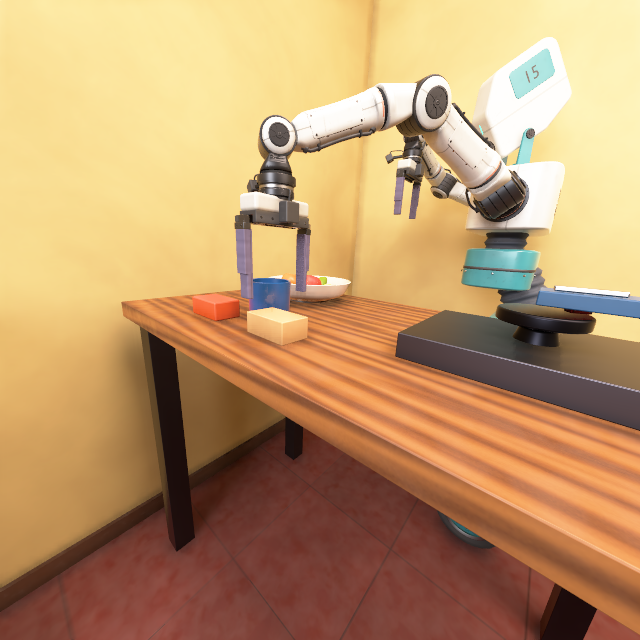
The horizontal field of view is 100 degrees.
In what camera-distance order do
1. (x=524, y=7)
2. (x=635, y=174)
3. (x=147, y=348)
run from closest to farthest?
1. (x=147, y=348)
2. (x=635, y=174)
3. (x=524, y=7)

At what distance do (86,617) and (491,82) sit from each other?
5.931ft

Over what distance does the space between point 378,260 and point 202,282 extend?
997 millimetres

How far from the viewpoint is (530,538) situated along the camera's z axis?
17.1cm

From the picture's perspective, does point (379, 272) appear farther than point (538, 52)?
Yes

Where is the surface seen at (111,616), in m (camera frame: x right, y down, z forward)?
(-0.548, 0.779, 0.699)

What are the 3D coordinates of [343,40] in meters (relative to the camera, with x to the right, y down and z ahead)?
(0.109, -1.295, 1.232)

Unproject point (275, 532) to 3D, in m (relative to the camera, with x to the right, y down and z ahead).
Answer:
(-0.154, 0.736, 0.922)

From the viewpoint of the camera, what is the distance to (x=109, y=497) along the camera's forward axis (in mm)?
860

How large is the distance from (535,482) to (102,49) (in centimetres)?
113.0

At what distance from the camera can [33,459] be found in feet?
2.30

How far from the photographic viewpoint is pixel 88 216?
2.257 ft

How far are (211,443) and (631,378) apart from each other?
4.061ft

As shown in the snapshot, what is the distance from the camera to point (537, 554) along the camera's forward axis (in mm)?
170

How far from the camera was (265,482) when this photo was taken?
1115mm

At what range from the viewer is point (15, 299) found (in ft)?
2.04

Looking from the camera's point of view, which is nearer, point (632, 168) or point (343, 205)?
point (632, 168)

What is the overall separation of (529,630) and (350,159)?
188.8 centimetres

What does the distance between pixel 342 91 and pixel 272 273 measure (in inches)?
37.96

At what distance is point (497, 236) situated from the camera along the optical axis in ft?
2.73

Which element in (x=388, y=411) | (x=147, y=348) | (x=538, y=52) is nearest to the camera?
(x=388, y=411)

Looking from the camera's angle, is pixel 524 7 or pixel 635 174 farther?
pixel 524 7

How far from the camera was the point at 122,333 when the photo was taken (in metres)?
0.80
